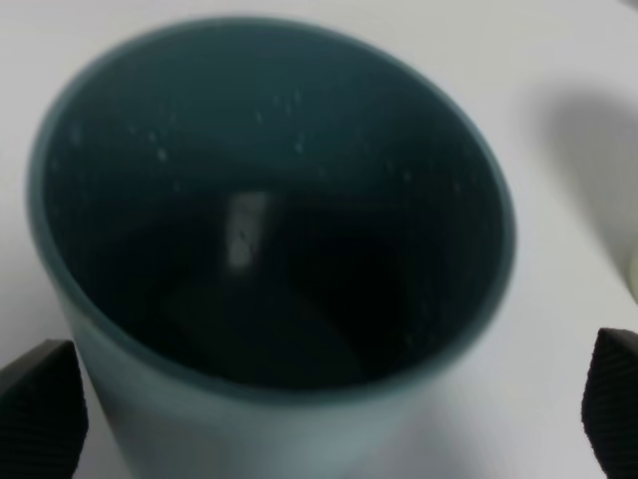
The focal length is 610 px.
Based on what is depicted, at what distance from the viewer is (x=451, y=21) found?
0.279m

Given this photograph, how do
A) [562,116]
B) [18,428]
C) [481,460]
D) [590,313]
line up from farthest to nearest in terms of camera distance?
1. [562,116]
2. [590,313]
3. [481,460]
4. [18,428]

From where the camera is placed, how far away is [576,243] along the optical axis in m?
0.217

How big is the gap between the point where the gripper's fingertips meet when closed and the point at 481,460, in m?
0.066

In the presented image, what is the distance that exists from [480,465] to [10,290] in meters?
0.138

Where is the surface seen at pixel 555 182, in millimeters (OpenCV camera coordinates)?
(89, -22, 232)

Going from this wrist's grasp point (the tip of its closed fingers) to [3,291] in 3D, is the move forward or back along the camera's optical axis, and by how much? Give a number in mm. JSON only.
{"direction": "forward", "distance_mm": 51}

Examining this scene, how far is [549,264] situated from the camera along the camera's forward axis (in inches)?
8.21

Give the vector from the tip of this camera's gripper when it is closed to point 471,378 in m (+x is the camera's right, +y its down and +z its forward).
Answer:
(0.041, 0.010, 0.056)

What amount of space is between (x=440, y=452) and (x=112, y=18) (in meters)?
0.194

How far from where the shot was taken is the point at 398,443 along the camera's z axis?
0.162 meters

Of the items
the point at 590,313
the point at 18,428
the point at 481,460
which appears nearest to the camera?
the point at 18,428

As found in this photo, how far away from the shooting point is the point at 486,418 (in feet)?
0.561

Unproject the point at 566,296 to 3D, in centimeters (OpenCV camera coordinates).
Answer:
(8.1, 1.9, 20.3)

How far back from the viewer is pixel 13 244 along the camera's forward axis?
17.9cm

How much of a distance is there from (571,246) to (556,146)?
0.163ft

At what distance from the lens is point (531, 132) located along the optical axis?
0.805 feet

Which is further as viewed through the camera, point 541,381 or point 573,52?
point 573,52

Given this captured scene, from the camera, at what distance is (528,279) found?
203 mm

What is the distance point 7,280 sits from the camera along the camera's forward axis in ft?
0.569

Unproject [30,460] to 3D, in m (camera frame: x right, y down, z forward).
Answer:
(-0.046, 0.035, 0.098)

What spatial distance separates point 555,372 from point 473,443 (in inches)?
1.52

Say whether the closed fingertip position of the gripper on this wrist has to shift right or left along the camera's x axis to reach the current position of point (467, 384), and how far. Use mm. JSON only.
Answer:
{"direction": "right", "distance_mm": 39}

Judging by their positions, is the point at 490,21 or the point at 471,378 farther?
the point at 490,21

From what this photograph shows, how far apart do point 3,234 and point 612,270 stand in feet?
0.653

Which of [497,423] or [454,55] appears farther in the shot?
[454,55]

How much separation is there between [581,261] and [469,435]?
0.082 meters
